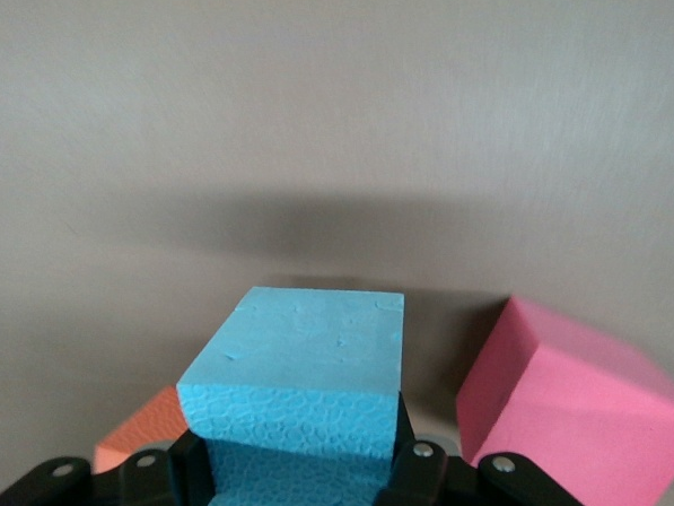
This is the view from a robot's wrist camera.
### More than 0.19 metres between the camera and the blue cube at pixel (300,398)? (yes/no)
no

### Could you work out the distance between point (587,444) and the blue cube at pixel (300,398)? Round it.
0.10 metres or so.

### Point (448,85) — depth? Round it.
It's about 0.19 metres away.

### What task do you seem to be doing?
I seem to be picking up or placing a blue block with my gripper.

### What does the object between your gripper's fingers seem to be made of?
It seems to be made of foam.

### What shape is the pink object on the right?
A rectangular block

